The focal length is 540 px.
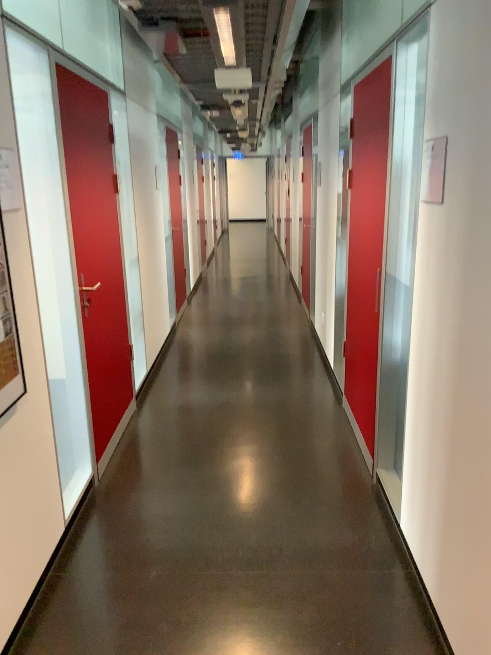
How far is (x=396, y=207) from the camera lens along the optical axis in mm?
2625

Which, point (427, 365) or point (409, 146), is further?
point (409, 146)

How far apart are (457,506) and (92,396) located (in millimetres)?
1947

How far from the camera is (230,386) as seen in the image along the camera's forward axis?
4.25 meters

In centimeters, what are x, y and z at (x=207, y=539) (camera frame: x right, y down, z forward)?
(-17, 100, 247)

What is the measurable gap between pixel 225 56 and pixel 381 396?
75.3 inches

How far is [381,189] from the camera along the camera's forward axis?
274 centimetres

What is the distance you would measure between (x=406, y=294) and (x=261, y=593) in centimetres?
140

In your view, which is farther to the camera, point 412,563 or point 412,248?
point 412,248

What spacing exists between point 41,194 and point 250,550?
1.80m

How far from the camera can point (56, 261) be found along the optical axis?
98.6 inches

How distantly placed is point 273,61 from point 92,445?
307 centimetres

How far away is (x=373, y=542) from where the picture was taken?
2422 mm

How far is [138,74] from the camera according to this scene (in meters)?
4.17

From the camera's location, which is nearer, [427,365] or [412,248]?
[427,365]

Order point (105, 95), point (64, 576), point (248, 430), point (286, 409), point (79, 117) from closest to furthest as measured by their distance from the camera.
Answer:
point (64, 576) < point (79, 117) < point (105, 95) < point (248, 430) < point (286, 409)

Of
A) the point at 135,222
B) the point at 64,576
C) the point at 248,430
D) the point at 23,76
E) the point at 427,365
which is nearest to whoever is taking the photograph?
the point at 427,365

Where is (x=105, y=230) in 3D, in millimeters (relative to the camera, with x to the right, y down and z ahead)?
(-824, -531, 3205)

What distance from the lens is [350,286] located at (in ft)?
10.5

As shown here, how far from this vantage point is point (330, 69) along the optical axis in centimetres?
400

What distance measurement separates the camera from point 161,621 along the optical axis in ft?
6.49

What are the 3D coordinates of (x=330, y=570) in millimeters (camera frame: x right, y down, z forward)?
(357, 1046, 2270)

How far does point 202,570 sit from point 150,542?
308 mm
